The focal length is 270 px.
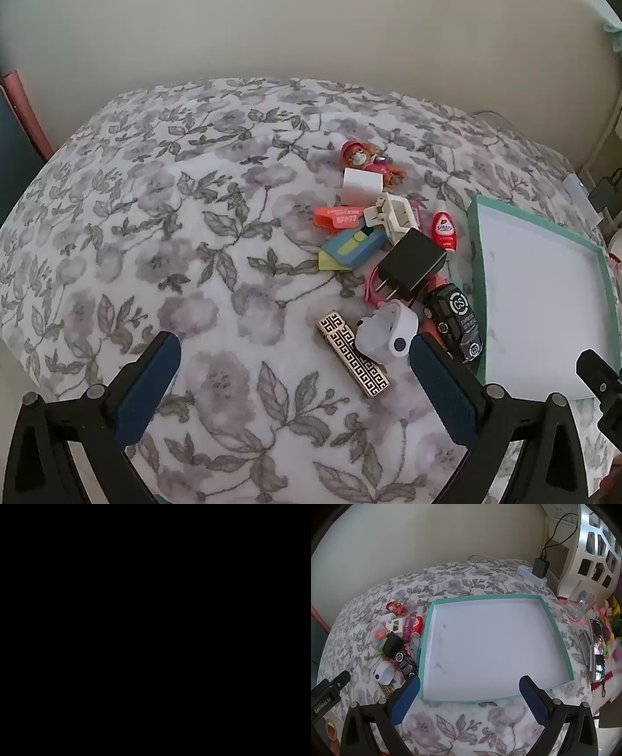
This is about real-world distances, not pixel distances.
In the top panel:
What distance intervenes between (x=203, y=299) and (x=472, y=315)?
0.243 meters

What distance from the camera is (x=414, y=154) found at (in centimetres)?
36.3

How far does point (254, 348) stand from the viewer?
0.726 feet

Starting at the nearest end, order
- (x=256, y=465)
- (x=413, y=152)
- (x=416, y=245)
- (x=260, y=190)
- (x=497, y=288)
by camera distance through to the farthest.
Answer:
(x=256, y=465), (x=416, y=245), (x=497, y=288), (x=260, y=190), (x=413, y=152)

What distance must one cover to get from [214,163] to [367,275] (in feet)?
0.815

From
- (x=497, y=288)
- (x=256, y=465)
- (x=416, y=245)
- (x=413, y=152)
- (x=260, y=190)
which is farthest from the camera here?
(x=413, y=152)

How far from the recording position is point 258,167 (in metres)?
0.342

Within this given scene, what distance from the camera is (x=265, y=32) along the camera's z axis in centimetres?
44.2

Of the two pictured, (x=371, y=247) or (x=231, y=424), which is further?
(x=371, y=247)

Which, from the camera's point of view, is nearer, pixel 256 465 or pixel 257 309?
pixel 256 465

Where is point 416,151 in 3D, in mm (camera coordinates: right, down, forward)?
(161, -152, 367)

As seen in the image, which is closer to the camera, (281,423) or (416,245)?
(281,423)

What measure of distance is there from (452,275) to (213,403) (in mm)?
265

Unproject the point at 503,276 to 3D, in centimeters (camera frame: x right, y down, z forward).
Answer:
(22.3, 2.7, 25.5)

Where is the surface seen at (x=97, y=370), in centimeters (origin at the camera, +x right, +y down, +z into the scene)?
(-21.9, 12.3, 19.6)

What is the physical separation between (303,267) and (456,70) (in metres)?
0.533

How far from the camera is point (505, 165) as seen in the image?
36.5 centimetres

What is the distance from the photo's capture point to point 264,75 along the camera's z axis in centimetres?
52.9

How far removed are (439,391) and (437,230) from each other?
22.7 cm

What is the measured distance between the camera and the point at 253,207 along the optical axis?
305 mm

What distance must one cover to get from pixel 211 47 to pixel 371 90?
395 millimetres

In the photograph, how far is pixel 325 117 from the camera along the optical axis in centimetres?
40.3

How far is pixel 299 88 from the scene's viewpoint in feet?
1.550
